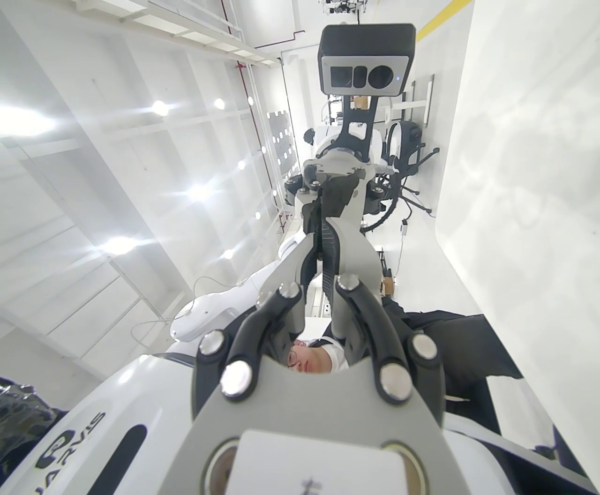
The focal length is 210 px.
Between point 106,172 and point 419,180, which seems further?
point 106,172

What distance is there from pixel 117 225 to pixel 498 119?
190.52 inches

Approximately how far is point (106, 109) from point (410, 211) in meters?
4.87

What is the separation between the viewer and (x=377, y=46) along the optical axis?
5.88 inches

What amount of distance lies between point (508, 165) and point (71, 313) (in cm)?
472.5

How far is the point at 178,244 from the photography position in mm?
3961

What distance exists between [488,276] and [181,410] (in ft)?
1.57

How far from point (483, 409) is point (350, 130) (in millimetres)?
935

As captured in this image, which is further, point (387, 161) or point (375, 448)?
point (387, 161)

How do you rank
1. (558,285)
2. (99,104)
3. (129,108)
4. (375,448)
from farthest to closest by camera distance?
(129,108) → (99,104) → (558,285) → (375,448)

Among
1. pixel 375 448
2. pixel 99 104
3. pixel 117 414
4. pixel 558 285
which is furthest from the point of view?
pixel 99 104

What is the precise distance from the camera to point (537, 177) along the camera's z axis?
219 millimetres

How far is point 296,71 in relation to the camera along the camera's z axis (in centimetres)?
548.8

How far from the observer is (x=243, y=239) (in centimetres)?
546.1

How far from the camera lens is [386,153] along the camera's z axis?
283.7 cm

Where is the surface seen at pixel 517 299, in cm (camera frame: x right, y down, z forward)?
(23.9, 8.1, 25.0)

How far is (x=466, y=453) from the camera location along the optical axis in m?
0.28

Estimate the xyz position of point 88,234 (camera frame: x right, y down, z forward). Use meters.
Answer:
(-3.464, 0.048, 3.150)

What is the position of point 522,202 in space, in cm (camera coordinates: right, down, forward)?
(23.5, -3.3, 24.0)

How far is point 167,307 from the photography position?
4076 millimetres

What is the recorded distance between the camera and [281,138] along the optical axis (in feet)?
20.76

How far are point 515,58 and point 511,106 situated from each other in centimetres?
5.1

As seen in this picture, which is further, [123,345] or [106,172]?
[123,345]
